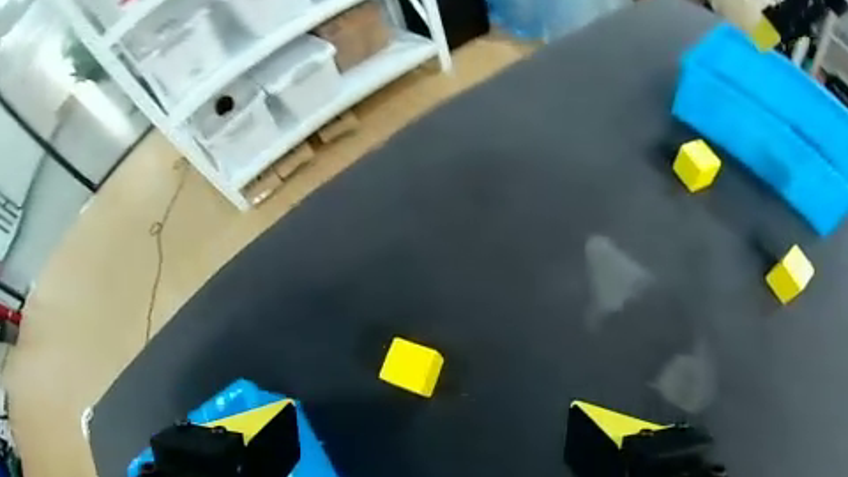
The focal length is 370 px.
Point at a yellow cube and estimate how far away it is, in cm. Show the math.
Location: (410, 368)
Opposite edges: (387, 356), (437, 376)
Span in pixels = √((437 - 387)² + (376 - 356)²) = 54 px
True span ≈ 3.4 cm
Distance = focal length × true span / span in pixels = 370 × 3.4 / 54 = 23.3 cm
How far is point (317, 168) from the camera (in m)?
1.43
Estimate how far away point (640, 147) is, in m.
0.30
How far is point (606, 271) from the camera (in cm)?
26.1
